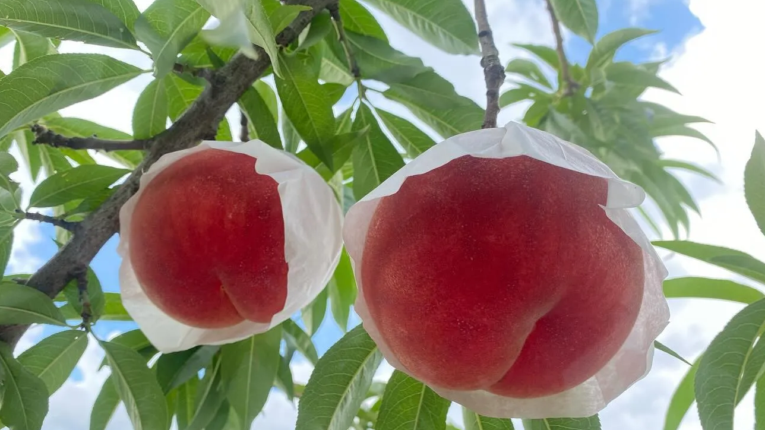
* **lens-to-pixel (97,15) distance:** 0.365m
* **lens-to-narrow pointed leaf at pixel (332,404) distance:** 0.358m
* **lens-to-wrapped fruit at bottom at pixel (508,274) distance:** 0.286m
* **lens-to-thin twig at pixel (85,141) distance:** 0.413m
* **lens-to-pixel (63,62) distance:** 0.368m
* **lens-to-pixel (251,177) distance:** 0.362m
* **pixel (82,247) z-depth:** 0.399m
* **3D distance between the wrapped fruit at bottom at pixel (508,274) and the thin twig at pixel (85,141):** 0.208m
